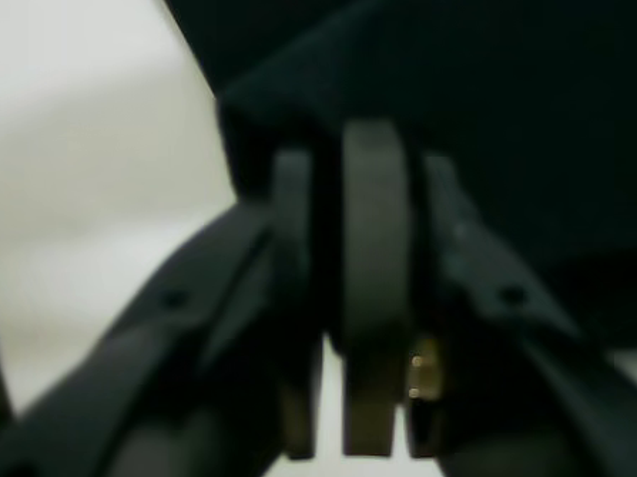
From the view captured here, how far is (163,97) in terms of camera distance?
12.44 inches

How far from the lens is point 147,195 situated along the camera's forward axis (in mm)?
331

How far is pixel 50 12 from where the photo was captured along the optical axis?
0.333 m

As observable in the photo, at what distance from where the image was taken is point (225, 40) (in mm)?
290

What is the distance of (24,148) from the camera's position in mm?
357

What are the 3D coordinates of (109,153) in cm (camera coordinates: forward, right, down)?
(33.5, -8.9, -3.7)

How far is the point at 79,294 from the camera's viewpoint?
361 millimetres

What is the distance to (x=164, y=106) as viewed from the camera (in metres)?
0.317

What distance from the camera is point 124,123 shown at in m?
0.329

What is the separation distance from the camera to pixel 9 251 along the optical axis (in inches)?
14.82
